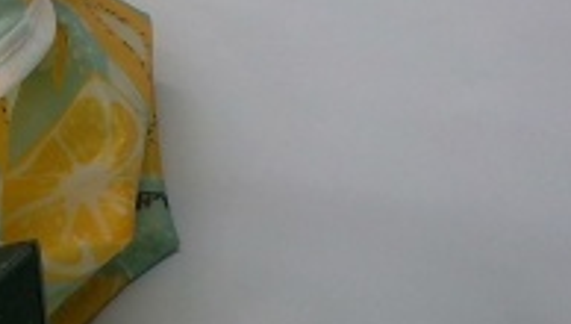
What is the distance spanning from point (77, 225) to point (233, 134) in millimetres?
85

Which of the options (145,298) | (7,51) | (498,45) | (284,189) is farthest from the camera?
(498,45)

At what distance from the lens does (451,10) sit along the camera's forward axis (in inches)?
10.01

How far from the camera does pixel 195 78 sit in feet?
0.74

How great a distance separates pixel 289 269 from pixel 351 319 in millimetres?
22

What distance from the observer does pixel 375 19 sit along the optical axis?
25.0cm

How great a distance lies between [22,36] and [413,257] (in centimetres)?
11.1

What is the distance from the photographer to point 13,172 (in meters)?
0.13

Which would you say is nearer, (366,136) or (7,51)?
(7,51)

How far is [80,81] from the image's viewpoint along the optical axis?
0.454 ft

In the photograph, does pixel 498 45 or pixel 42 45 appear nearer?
pixel 42 45

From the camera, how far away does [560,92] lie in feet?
0.72

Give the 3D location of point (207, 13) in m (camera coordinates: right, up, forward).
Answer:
(-0.030, 0.057, 0.253)

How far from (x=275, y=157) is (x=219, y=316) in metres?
0.06

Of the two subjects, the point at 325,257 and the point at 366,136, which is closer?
the point at 325,257

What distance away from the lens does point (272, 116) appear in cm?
21.2

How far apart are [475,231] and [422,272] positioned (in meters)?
0.02

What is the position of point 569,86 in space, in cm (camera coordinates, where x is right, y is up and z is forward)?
(9.7, 2.5, 22.3)

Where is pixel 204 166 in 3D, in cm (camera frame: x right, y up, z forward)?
(-2.5, -0.2, 19.6)

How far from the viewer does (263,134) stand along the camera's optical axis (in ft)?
0.68

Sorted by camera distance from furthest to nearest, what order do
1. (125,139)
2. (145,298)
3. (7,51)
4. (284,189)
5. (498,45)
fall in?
(498,45)
(284,189)
(145,298)
(125,139)
(7,51)

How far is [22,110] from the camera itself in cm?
14.1
